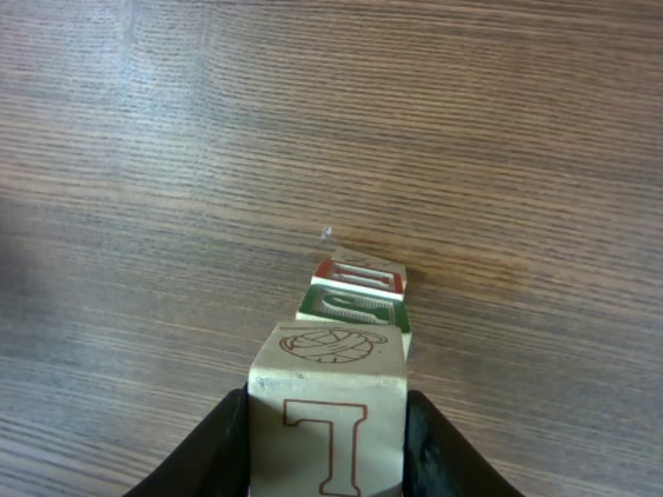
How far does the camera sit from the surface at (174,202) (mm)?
209
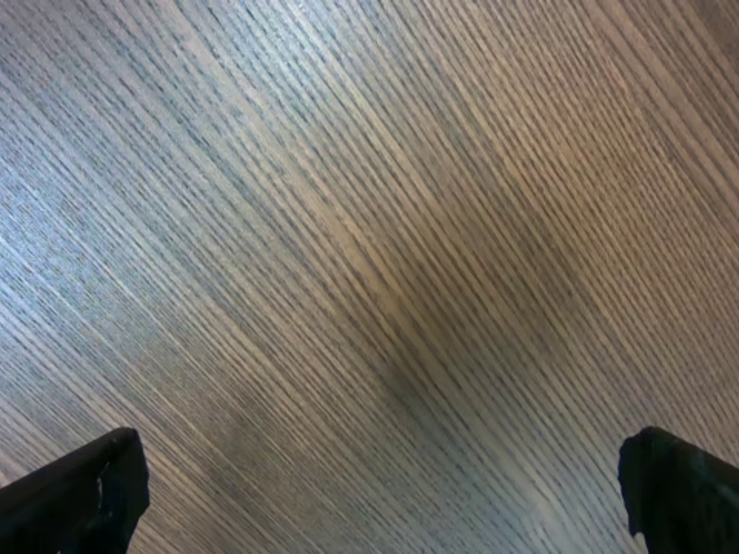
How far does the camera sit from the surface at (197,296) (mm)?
150
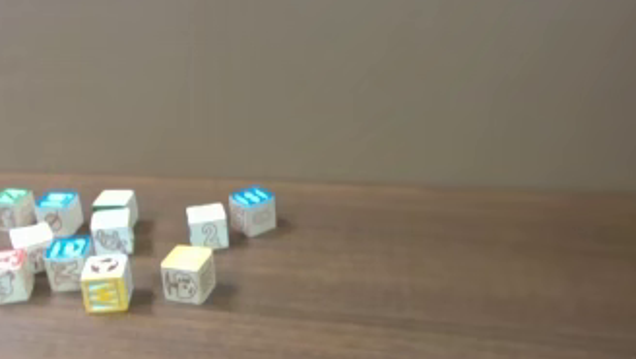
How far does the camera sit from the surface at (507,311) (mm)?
433
